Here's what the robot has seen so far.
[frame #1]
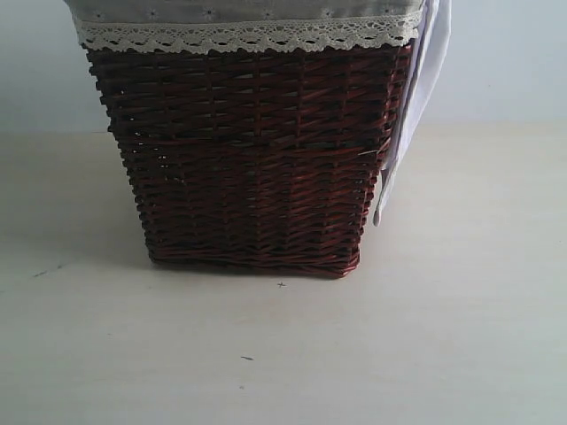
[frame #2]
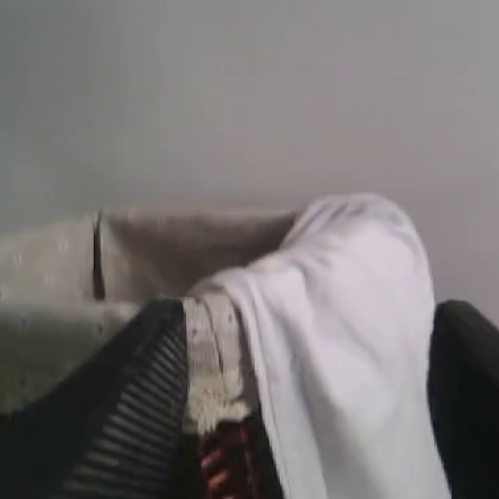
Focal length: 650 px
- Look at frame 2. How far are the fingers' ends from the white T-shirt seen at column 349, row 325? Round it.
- Distance is 23 cm.
